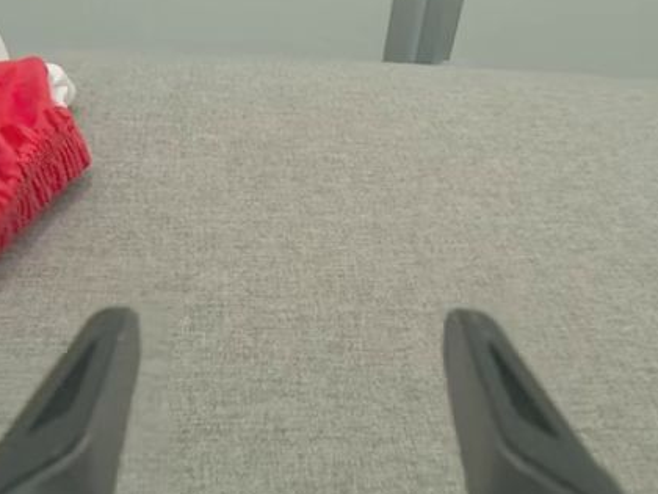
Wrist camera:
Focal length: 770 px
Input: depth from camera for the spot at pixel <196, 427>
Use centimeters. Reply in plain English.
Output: The distance between the lens and the spot at pixel <196, 427> is 18.8 centimeters.
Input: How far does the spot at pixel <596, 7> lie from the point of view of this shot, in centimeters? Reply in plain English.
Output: Relative to the camera, the spot at pixel <596, 7> sits at a depth of 75.1 centimeters.
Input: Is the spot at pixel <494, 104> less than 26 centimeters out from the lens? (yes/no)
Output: no
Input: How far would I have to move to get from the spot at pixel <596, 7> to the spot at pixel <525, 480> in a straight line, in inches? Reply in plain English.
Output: The distance from the spot at pixel <596, 7> to the spot at pixel <525, 480> is 29.7 inches.
